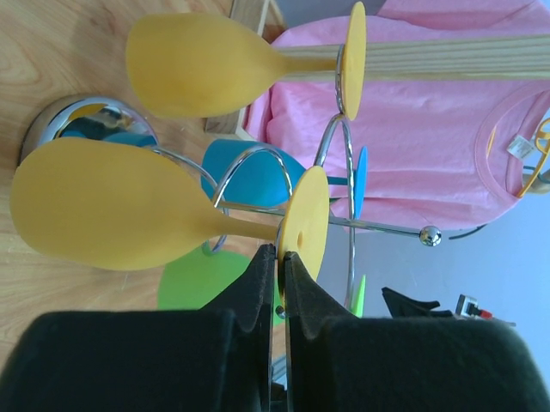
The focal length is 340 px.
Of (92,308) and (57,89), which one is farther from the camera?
(92,308)

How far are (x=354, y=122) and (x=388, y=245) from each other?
512 mm

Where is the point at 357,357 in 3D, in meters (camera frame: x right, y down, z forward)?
(0.007, 0.014, 0.032)

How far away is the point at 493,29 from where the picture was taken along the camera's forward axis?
511mm

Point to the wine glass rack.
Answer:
[43,137]

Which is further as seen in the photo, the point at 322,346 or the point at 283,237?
the point at 283,237

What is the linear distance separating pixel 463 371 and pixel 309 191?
0.459ft

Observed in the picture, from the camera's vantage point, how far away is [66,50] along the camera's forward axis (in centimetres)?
28.6

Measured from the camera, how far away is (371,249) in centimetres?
104.1

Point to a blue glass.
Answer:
(250, 176)

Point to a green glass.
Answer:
(201, 279)

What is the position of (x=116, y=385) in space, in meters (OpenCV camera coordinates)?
(-0.015, 0.016, 0.030)

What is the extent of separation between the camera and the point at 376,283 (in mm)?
1018

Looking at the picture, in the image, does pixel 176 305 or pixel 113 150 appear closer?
pixel 113 150

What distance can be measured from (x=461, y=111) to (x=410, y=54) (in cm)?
21.9

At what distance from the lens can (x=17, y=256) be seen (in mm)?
270

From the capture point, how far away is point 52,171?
0.197 meters

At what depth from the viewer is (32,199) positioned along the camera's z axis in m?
0.198

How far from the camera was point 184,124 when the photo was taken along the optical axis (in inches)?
17.46

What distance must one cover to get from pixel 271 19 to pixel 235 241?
15.03 inches
